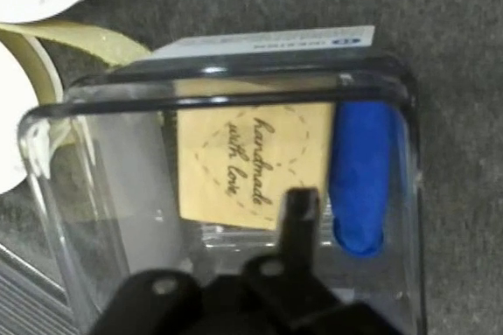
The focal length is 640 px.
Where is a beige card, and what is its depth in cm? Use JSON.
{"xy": [254, 150], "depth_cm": 21.7}
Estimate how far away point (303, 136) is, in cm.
21.1
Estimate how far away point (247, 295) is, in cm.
11.6
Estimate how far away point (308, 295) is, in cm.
11.0
